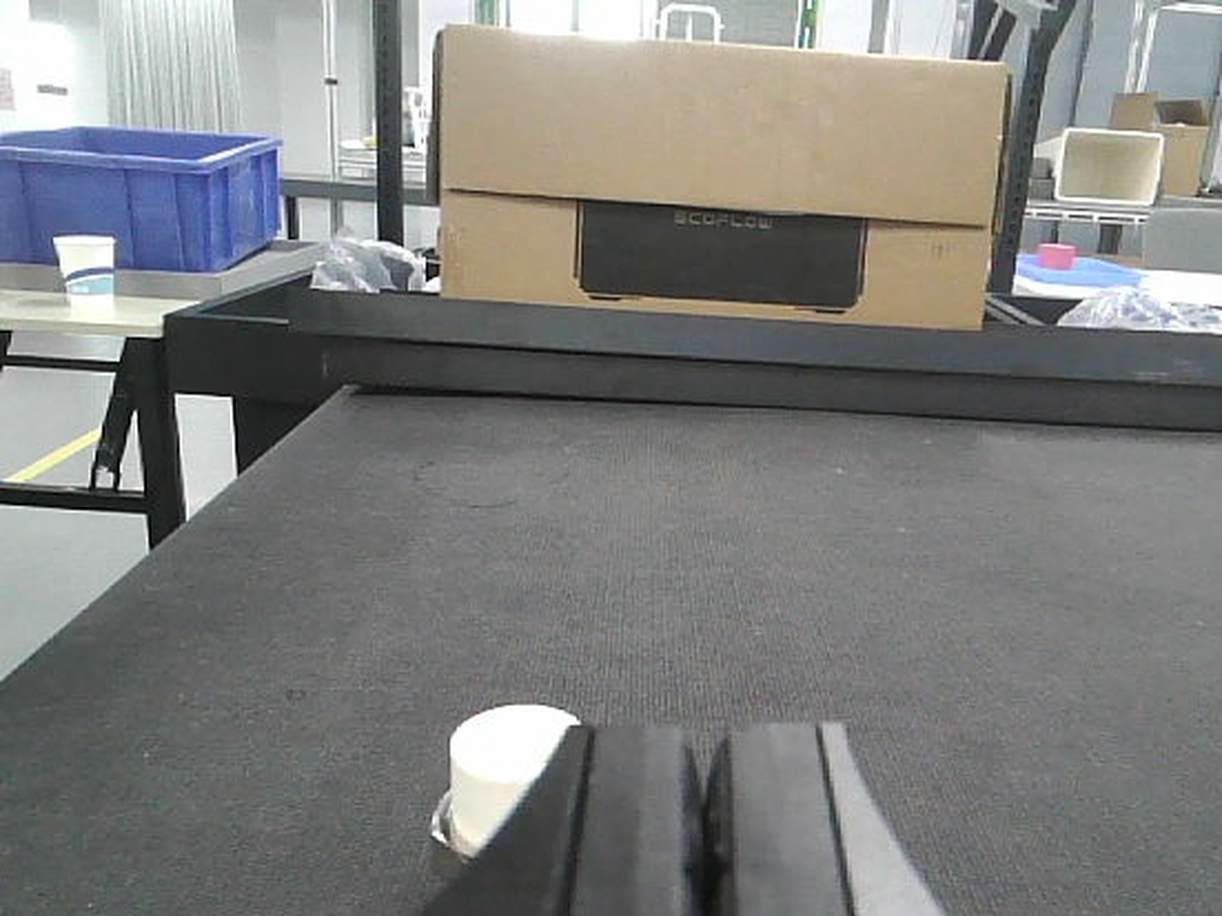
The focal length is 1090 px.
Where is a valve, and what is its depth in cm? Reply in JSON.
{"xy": [513, 766], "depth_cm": 30.9}
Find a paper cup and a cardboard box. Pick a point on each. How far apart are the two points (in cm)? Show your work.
Paper cup: pixel (87, 260), depth ≈ 124.0 cm
Cardboard box: pixel (715, 134), depth ≈ 85.1 cm
Gap across the image ≈ 69.5 cm
Depth gap = 124.0 - 85.1 = 38.9 cm
Distance = sqrt(gap across the image^2 + depth gap^2) = sqrt(69.5^2 + 38.9^2) = 79.6 cm
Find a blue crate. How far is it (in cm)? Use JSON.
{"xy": [140, 187], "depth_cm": 127.4}
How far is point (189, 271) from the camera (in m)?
1.297
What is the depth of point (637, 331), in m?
0.870
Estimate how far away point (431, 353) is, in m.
0.875
